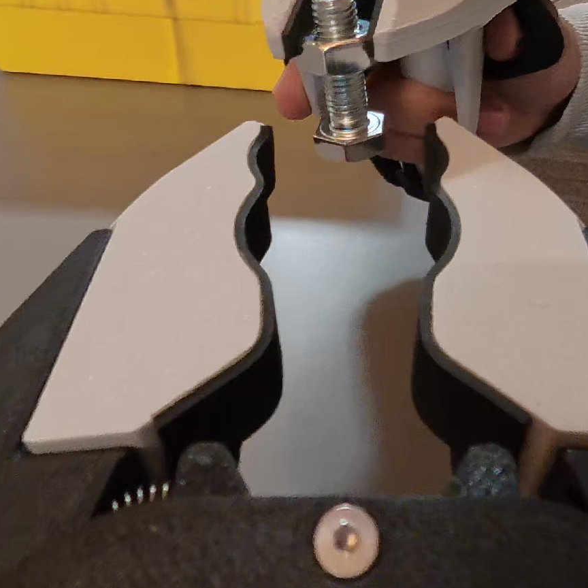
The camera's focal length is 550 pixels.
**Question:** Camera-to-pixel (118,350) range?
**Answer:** about 3.1 inches

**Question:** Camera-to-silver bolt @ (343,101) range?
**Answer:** about 4.7 inches

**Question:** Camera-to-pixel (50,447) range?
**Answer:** about 2.8 inches

